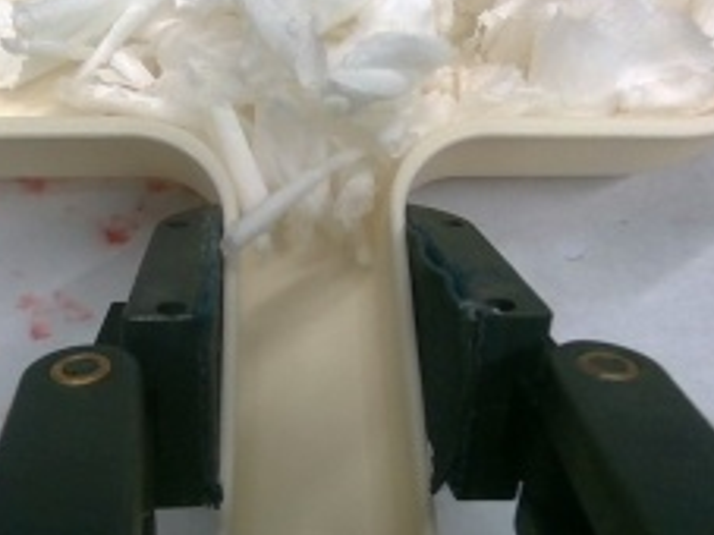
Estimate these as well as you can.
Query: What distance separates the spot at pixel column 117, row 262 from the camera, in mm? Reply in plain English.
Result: I'd estimate 116 mm.
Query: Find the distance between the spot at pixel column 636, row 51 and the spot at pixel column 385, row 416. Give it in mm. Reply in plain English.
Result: Straight line: 63 mm.
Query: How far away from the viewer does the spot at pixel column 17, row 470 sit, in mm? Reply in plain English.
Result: Maybe 54 mm.
